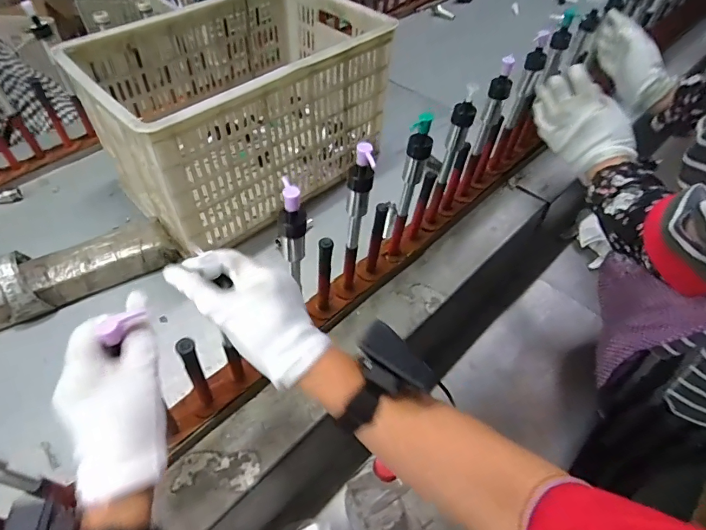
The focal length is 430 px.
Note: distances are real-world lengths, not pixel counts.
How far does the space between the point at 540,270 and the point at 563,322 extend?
117 millimetres

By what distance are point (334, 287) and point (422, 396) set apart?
0.306 meters

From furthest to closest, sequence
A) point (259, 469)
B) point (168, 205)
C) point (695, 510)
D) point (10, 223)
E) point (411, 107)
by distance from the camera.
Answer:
point (695, 510), point (411, 107), point (10, 223), point (168, 205), point (259, 469)

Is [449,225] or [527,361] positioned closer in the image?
[449,225]

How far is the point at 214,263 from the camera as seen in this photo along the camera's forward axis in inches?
14.09

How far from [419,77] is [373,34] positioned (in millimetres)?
847

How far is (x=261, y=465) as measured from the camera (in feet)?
1.651

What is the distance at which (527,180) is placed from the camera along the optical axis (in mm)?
861

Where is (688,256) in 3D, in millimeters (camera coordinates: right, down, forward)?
(333, -9, 448)

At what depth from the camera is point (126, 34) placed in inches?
26.18

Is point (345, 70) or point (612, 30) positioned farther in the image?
point (612, 30)

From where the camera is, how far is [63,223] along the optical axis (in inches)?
30.68

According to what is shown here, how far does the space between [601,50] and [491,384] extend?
679mm

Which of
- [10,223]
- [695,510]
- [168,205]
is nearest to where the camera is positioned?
[168,205]

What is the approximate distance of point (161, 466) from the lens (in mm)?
303

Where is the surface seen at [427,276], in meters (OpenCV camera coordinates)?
(0.119, 0.019, 0.698)

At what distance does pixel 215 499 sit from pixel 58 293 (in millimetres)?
380

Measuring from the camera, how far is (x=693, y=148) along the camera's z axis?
535mm

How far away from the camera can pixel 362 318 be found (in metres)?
0.646

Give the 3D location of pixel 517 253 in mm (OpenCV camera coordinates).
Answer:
(318, -21, 852)

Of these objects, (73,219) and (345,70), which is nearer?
(345,70)

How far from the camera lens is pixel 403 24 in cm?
141.5

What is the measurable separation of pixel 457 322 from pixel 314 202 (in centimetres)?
34.6
